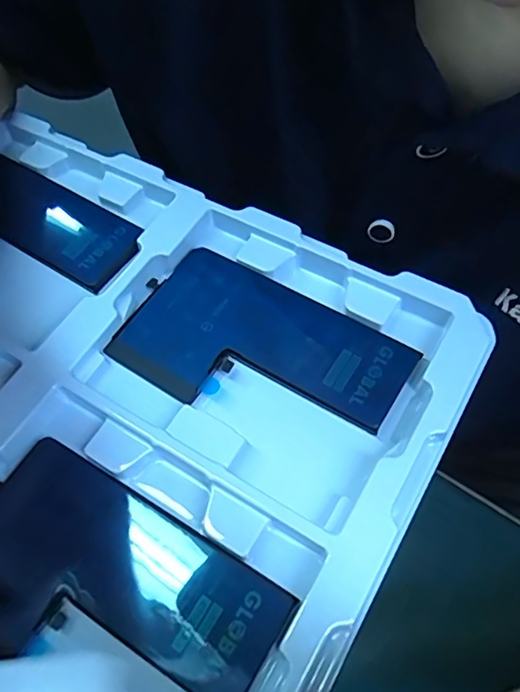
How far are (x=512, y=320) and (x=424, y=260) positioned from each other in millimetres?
44

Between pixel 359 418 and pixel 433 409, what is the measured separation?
2.6cm

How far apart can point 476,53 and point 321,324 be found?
0.108 meters

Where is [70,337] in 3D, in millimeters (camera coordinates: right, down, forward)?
(-76, -4, 222)

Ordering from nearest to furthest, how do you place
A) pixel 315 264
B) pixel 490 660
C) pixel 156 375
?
1. pixel 156 375
2. pixel 315 264
3. pixel 490 660

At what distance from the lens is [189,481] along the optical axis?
8.00 inches

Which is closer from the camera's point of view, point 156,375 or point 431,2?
point 431,2

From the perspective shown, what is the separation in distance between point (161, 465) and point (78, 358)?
0.177 feet

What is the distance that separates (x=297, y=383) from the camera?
21.4 cm

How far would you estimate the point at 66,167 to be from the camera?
0.286 m

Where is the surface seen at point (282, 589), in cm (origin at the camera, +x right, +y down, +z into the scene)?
(0.7, 7.9, 17.8)

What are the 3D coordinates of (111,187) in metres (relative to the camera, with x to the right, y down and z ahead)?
(-0.073, -0.078, 0.273)

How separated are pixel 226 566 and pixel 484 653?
0.171 m

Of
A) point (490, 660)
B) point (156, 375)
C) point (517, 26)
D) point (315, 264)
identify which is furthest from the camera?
point (490, 660)

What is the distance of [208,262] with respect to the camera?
244mm

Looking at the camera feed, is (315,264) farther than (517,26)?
Yes

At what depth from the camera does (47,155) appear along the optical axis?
285 millimetres

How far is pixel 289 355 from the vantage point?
0.220m

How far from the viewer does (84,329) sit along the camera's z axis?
0.223 m

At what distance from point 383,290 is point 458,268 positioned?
0.036 metres

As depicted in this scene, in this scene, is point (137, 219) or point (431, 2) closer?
point (431, 2)

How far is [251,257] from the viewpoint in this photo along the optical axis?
244 millimetres

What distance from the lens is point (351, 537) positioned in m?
0.178
